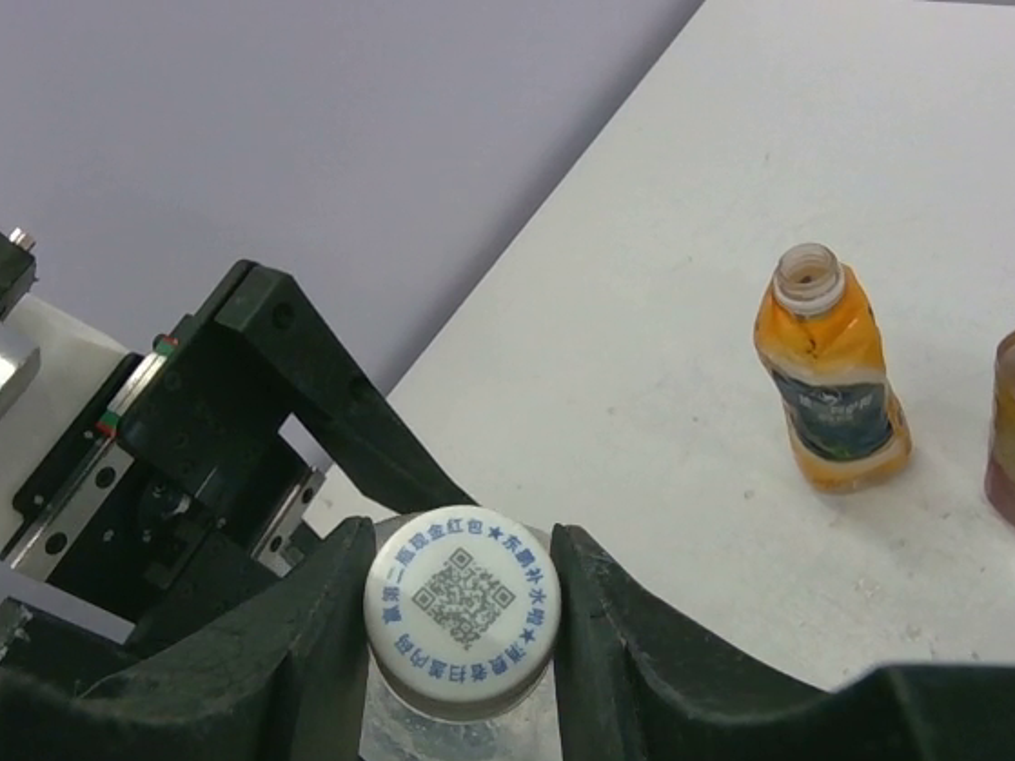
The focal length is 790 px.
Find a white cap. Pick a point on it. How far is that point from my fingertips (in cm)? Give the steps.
Where the fingertips would meet: pixel (461, 531), depth ≈ 14.9 cm
White cap: pixel (463, 600), depth ≈ 11.4 cm
Forward = object depth − fingertip depth = 11.4 − 14.9 = -3.5 cm
Right of the fingertips ≈ 0.1 cm
Down from the fingertips ≈ 0.6 cm
Distance = √(forward² + right² + down²) = √((-3.5)² + 0.1² + 0.6²) = 3.6 cm
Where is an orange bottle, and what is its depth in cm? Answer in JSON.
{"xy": [817, 331], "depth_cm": 37.3}
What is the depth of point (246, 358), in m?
0.214
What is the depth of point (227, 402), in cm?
21.9
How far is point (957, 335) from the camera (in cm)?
52.9
